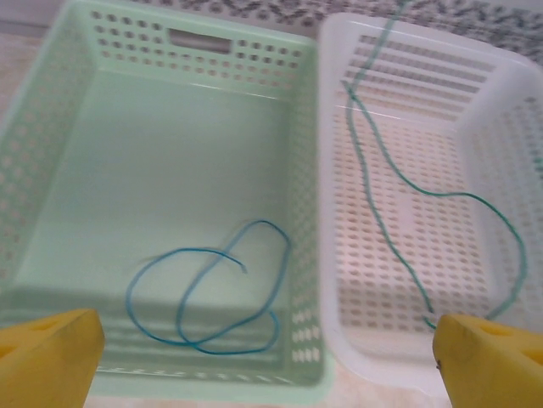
Tell me the gap between the fingertips and the mint-green basket near (51,127). I need it in m. Just the number.
0.308
